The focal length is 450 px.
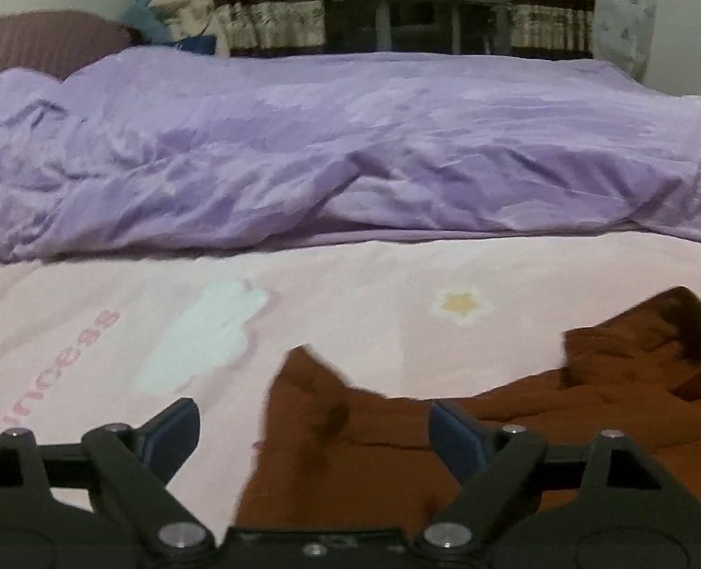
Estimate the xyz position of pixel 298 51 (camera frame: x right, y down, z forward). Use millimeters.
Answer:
(-245, -1163, 2045)

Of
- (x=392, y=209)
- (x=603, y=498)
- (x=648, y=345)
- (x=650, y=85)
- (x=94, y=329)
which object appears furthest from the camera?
(x=650, y=85)

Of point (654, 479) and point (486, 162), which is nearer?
point (654, 479)

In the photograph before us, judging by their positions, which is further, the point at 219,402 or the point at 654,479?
the point at 219,402

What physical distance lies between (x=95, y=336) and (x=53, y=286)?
133 mm

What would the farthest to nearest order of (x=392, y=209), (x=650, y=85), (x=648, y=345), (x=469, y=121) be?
(x=650, y=85), (x=469, y=121), (x=392, y=209), (x=648, y=345)

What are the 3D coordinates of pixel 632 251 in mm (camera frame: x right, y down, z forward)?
(306, -38, 424)

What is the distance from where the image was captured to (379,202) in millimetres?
473

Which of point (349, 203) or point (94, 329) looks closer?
point (94, 329)

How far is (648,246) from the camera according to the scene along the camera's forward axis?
1.407 ft

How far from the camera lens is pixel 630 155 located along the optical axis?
0.464m

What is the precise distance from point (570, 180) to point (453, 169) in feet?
0.460

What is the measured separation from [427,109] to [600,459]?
62.7 centimetres

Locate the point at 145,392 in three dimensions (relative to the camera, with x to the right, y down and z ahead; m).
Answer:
(-0.151, 0.080, 0.305)

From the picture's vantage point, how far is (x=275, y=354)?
13.21 inches

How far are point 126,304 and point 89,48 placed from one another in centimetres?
160.2

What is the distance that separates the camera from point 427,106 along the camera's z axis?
2.091 feet

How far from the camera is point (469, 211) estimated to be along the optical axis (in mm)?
469

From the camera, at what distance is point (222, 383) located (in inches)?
12.30

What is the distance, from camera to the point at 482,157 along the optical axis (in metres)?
0.491

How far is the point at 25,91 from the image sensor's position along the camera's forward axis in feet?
2.247

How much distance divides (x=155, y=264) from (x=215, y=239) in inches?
2.84

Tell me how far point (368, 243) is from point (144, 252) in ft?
0.819
